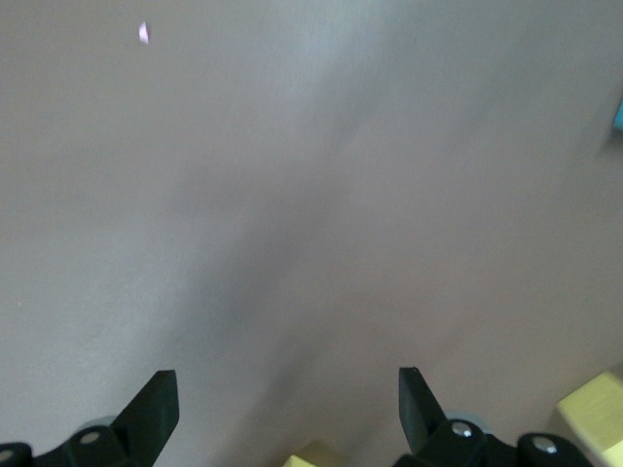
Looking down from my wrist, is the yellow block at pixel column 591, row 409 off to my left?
no
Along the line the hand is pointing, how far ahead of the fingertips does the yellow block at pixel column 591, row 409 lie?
approx. 18.9cm
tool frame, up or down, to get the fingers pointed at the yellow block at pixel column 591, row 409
down
